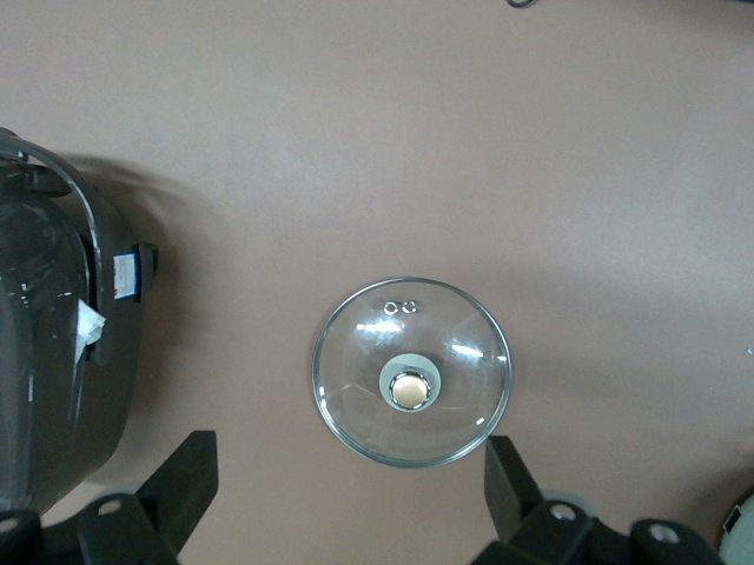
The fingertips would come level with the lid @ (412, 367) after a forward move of 34.9 cm.
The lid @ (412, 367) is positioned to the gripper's right.
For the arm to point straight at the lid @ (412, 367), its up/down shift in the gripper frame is 5.9 cm down.
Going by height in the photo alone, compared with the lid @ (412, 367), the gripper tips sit lower.
